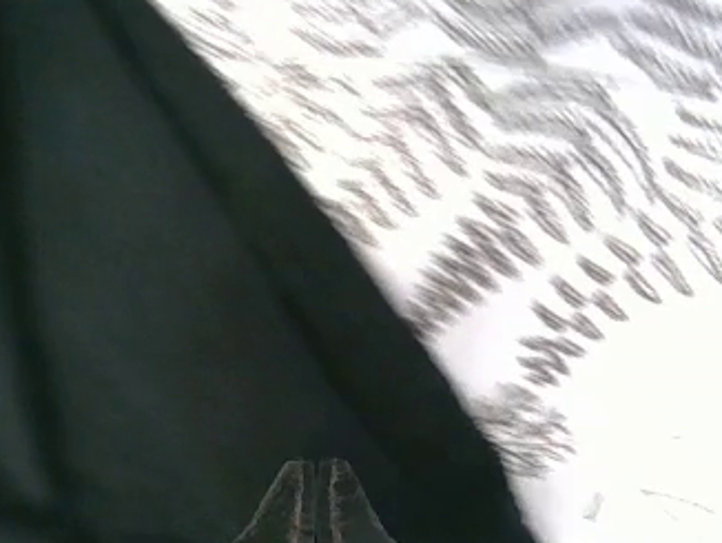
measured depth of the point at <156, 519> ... 6.7in
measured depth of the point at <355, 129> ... 5.6in
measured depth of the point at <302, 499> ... 4.7in
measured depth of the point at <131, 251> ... 6.1in
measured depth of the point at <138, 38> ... 5.7in
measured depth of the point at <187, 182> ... 5.9in
